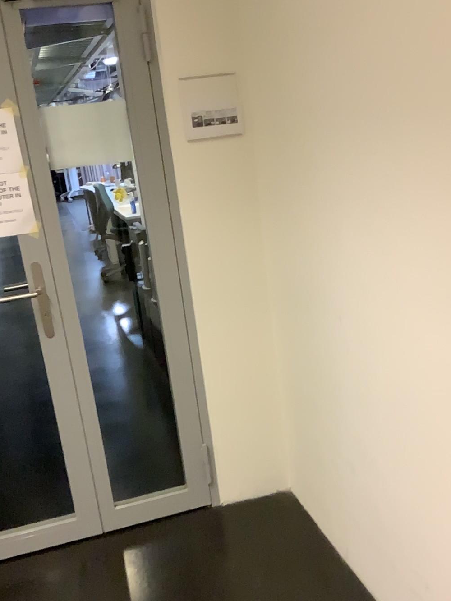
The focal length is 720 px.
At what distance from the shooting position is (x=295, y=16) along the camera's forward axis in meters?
2.12

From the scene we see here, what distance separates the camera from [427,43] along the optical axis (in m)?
1.48

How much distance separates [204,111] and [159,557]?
167 centimetres

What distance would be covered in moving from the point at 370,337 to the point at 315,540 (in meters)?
1.04

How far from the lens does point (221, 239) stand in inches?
109

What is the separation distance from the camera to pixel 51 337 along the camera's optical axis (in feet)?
8.85

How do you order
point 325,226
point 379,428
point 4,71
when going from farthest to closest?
1. point 4,71
2. point 325,226
3. point 379,428

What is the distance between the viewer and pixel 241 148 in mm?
2715

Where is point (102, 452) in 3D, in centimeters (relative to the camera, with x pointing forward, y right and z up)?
(359, -62, -77)

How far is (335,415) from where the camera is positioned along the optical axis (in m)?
2.37

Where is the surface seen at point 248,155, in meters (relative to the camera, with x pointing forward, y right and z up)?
(2.72, 0.09, 0.54)

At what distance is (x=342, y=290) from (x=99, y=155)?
108 cm

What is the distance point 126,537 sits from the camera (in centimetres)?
286

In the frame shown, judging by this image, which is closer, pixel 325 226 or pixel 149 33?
pixel 325 226

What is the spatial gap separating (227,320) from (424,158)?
55.4 inches

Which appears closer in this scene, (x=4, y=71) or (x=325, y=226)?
(x=325, y=226)

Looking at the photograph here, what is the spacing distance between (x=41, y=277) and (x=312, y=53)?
126cm

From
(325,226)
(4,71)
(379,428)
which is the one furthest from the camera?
(4,71)

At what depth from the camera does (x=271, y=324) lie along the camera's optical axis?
2.89m

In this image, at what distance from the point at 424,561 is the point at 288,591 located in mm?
661

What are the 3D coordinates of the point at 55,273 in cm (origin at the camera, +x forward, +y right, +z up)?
(267, -63, 10)

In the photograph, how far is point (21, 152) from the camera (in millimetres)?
2544
